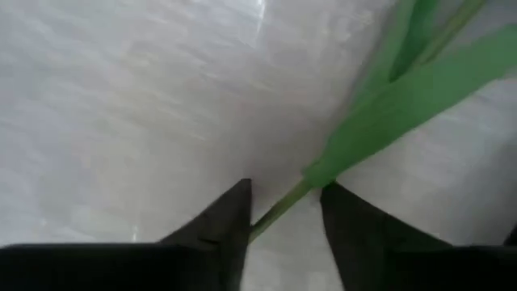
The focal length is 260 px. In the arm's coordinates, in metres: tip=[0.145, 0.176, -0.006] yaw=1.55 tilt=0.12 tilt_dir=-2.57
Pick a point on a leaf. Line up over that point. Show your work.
Leaf: pixel (430, 89)
Spot straight below the gripper: (286, 188)
Offset right in the image: about 0.051 m
Offset up in the image: about 0.042 m
Image right, in the arm's axes = (cos(yaw), sin(yaw)) = (cos(1.55), sin(1.55)) = (0.021, 1.000)
Image up, in the arm's axes = (-sin(yaw), cos(yaw)) = (-1.000, 0.021)
Move = offset right * image right + offset up * image up = 0.051 * (0.021, 1.000) + 0.042 * (-1.000, 0.021) = (-0.041, 0.052) m
Target = tip + move = (0.145, 0.176) + (-0.041, 0.052) = (0.104, 0.228) m
Length of the move = sqrt((-0.041)^2 + 0.052^2) = 0.066 m
Lined up to begin with (within 0.02 m)? 0.066 >= 0.02, so no
